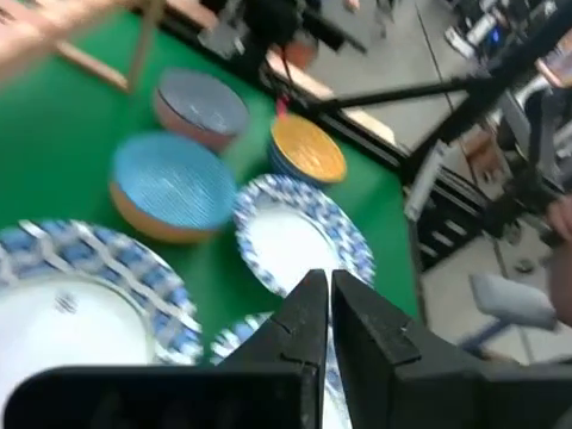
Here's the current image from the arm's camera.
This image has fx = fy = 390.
**Question:** What's the 3D distance point (184, 259) to point (406, 331)? Measure in centimeters. Reply in plain English.
**Answer:** approx 35.4 centimetres

**Question:** What's the camera's distance to point (265, 339)? Measure in centimeters. Reply in plain English.
**Answer:** About 6.6 centimetres.

**Question:** How far from the camera would you say point (184, 259) is? Measure in centimeters. Reply in plain English.
**Answer:** Somewhere near 39.8 centimetres.

**Question:** please estimate depth for point (497, 87)
Measure in centimeters. Reply in plain English.
**Answer:** The camera is 63.0 centimetres from point (497, 87).

**Question:** What is the distance between the camera and point (116, 315)? Measure in centimeters. Reply in plain English.
**Answer:** The camera is 32.3 centimetres from point (116, 315).

**Question:** What's the distance from my viewpoint to point (190, 197)? Measure in centimeters. Reply in plain English.
**Answer:** It's about 41.1 centimetres away.

